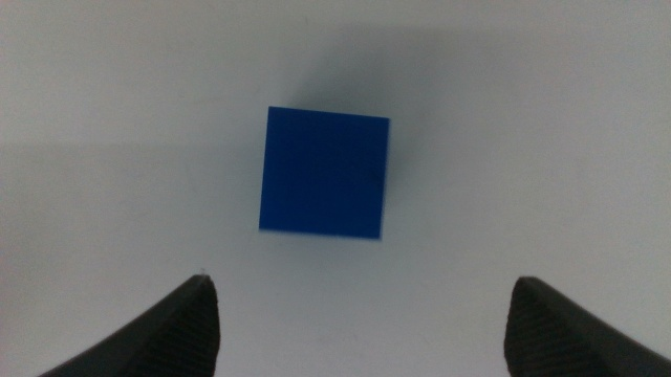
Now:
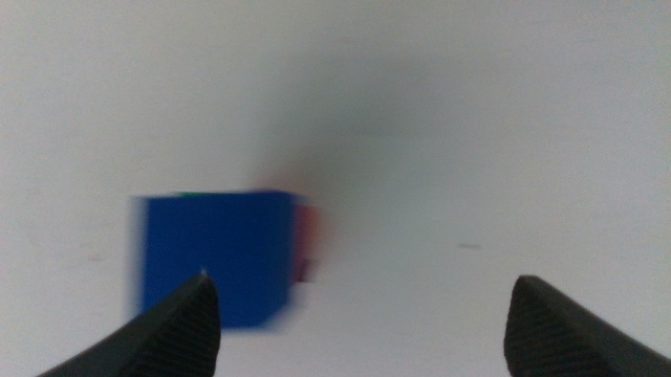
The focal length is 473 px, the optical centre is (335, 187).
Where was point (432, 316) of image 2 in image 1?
out of view
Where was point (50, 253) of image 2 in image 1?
out of view
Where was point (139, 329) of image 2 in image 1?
on the gripper
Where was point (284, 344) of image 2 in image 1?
out of view
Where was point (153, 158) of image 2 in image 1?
out of view
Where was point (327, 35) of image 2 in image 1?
out of view
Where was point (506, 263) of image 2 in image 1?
out of view
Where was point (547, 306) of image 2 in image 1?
on the gripper
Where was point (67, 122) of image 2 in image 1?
out of view
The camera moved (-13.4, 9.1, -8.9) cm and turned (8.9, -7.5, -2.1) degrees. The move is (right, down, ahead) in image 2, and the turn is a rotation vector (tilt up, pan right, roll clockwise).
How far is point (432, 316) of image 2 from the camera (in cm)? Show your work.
In image 1: out of view, so can't triangulate
Depth by eye ≈ 32.4 cm
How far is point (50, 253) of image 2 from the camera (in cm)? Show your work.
In image 1: out of view, so can't triangulate
Depth by eye ≈ 34.1 cm
